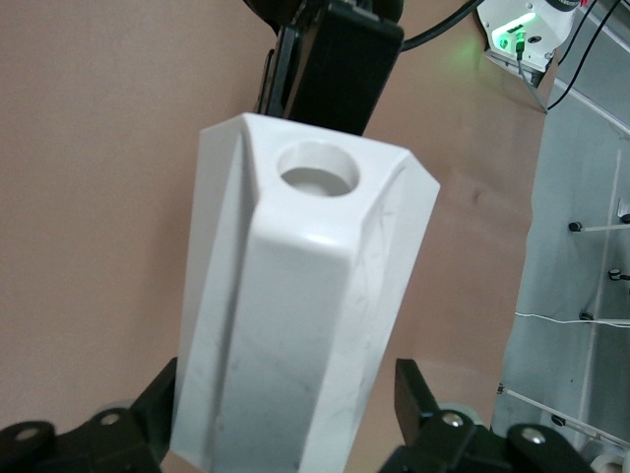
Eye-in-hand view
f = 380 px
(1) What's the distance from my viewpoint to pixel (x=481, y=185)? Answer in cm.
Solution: approximately 72.3cm
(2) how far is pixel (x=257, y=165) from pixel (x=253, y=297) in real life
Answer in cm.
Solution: approximately 3.2cm
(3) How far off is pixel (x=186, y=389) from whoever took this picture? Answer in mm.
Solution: approximately 117mm
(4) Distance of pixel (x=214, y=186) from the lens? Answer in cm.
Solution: approximately 10.3cm
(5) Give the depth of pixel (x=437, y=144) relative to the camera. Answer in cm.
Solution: approximately 67.8cm
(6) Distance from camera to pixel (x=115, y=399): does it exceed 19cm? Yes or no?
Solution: yes
